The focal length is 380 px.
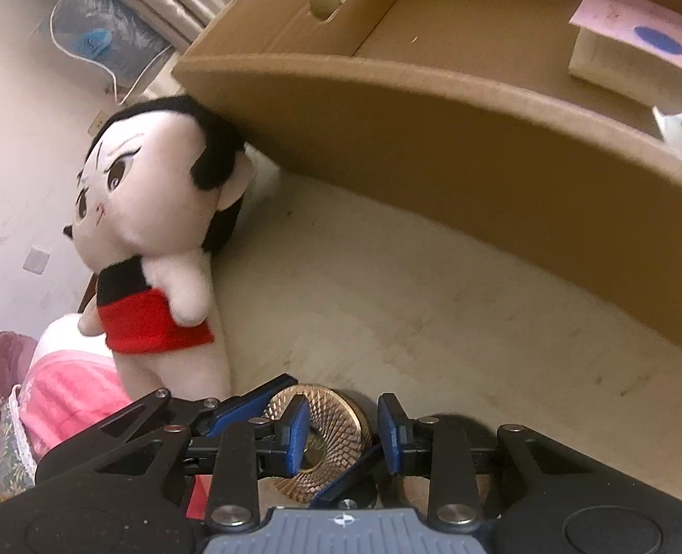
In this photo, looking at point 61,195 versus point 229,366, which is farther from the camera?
point 61,195

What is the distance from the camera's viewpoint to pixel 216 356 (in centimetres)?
22.1

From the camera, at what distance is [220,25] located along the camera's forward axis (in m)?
0.19

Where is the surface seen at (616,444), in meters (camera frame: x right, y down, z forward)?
(0.135, 0.077, 0.141)

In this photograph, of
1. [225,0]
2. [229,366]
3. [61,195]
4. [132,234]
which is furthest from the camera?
[61,195]

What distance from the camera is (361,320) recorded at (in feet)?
0.70

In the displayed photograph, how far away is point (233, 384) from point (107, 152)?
175 millimetres

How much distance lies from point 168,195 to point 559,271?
0.686ft

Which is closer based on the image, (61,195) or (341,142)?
(341,142)

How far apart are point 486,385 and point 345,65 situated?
15.4 centimetres

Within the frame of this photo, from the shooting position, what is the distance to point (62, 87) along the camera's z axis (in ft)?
2.77

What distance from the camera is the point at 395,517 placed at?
0.06 m

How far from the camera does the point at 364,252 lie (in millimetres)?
224

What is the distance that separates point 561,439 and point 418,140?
0.492ft

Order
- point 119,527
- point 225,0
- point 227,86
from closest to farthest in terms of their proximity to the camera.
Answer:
1. point 119,527
2. point 227,86
3. point 225,0

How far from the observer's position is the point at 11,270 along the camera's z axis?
94.5cm

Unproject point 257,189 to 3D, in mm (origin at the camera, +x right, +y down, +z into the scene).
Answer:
(-61, -66, 280)

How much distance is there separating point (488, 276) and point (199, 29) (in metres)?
1.00

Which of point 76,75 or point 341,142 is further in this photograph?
point 76,75

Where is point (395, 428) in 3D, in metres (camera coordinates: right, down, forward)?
(0.015, 0.042, 0.103)

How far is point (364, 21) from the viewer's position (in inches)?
10.75

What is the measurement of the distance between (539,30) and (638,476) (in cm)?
29.5

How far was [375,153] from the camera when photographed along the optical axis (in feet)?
0.55
